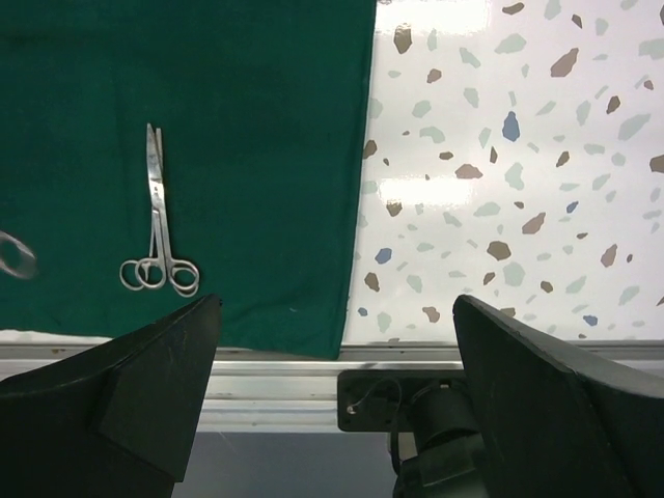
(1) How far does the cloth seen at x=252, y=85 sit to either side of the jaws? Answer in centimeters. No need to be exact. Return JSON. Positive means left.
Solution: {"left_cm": 6}
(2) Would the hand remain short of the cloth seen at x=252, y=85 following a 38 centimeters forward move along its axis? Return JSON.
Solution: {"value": false}
